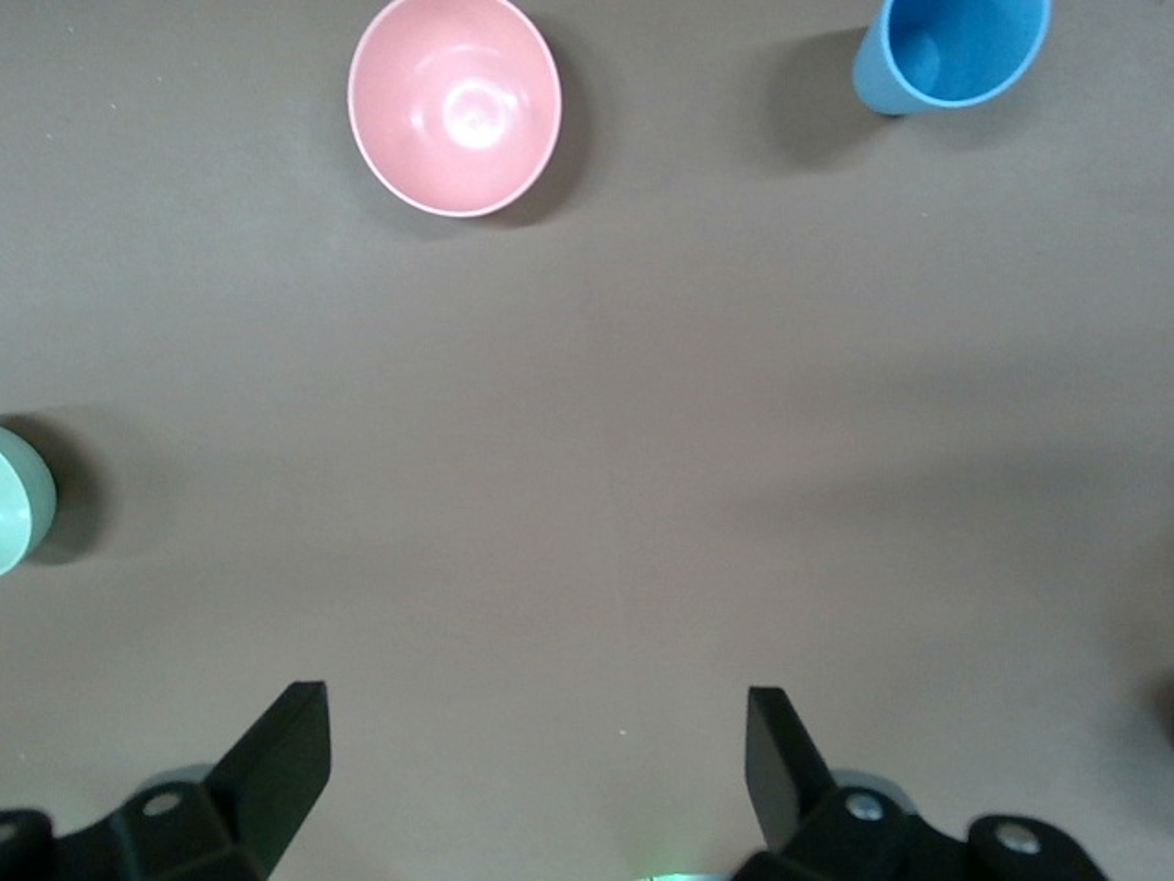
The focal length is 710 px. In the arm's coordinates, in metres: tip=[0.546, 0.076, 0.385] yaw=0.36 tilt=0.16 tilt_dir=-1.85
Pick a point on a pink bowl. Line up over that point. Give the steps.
Pink bowl: pixel (454, 96)
Where the gripper would land: (619, 400)
Error right in the image ≈ -0.111 m
Error up in the image ≈ 0.213 m
Image right, in the arm's axes = (cos(yaw), sin(yaw)) = (cos(0.36), sin(0.36)) = (0.936, 0.352)
Image up, in the arm's axes = (-sin(yaw), cos(yaw)) = (-0.352, 0.936)
Move = error right * image right + error up * image up = -0.111 * (0.936, 0.352) + 0.213 * (-0.352, 0.936) = (-0.179, 0.160) m
Goal = tip + move = (0.546, 0.076) + (-0.179, 0.160) = (0.367, 0.236) m
Length of the move = sqrt((-0.179)^2 + 0.160^2) = 0.240 m
Already lined up (within 0.02 m)? 0.240 >= 0.02, so no
